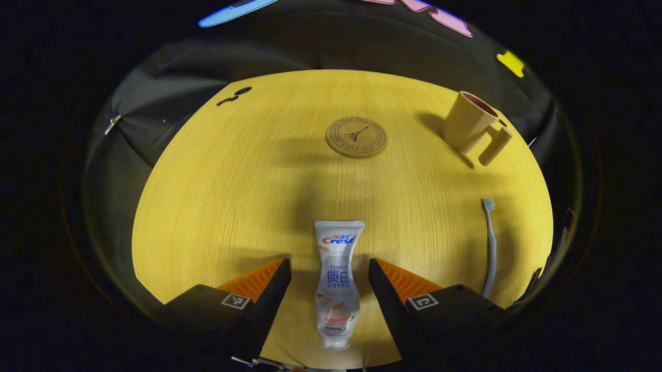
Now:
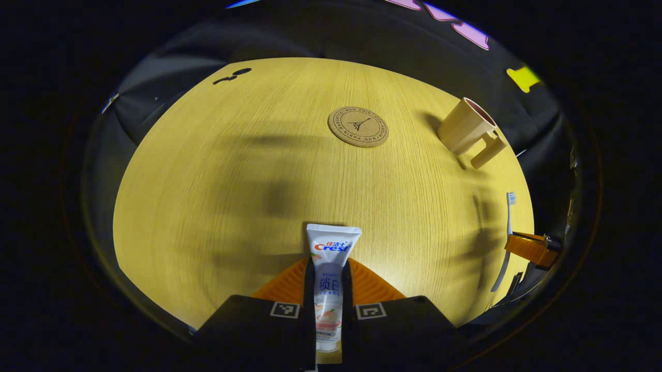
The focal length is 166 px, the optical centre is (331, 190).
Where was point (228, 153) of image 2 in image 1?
[234, 174]
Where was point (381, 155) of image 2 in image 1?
[380, 164]
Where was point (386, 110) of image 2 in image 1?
[384, 116]
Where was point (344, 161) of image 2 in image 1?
[343, 173]
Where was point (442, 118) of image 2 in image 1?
[444, 115]
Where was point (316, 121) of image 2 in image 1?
[314, 136]
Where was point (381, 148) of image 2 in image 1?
[380, 156]
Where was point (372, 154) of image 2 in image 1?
[371, 164]
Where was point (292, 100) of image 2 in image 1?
[291, 117]
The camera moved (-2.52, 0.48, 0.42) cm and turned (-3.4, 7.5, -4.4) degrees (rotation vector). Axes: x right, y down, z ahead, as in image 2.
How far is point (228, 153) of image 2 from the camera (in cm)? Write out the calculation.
Match in image 1: (234, 174)
Lens distortion: too large to triangulate
Depth ≈ 17.6 cm
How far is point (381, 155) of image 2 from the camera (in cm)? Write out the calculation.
Match in image 1: (380, 164)
Lens distortion: too large to triangulate
Depth ≈ 20.5 cm
